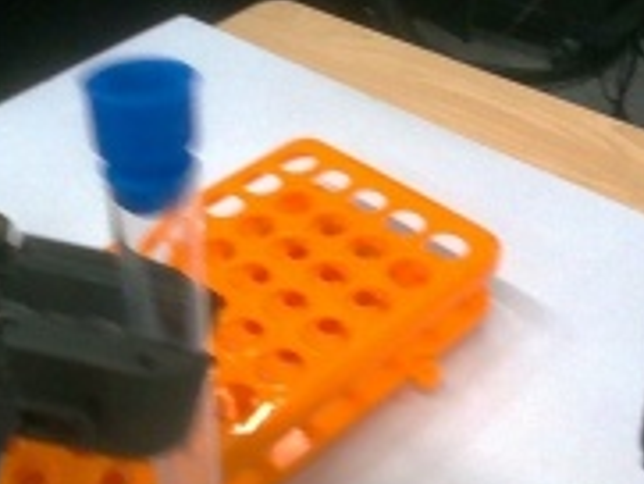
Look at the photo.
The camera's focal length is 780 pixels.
Prompt: How far from the camera would you say the spot at pixel [403, 151] is?
1: 456 mm
2: 2052 mm
3: 967 mm
4: 4355 mm
Response: 1: 456 mm

Prompt: What's the range from the camera to the spot at pixel [546, 357]?
1: 2127 mm
2: 623 mm
3: 337 mm
4: 1151 mm
Response: 3: 337 mm

Prompt: From the camera's viewpoint, is the spot at pixel [318, 119] closer in than the spot at pixel [208, 8]?
1: Yes
2: No
Response: 1: Yes

Prompt: I'm wondering how far the spot at pixel [318, 119] is from the spot at pixel [1, 179].
1: 356 mm
2: 199 mm
Response: 2: 199 mm

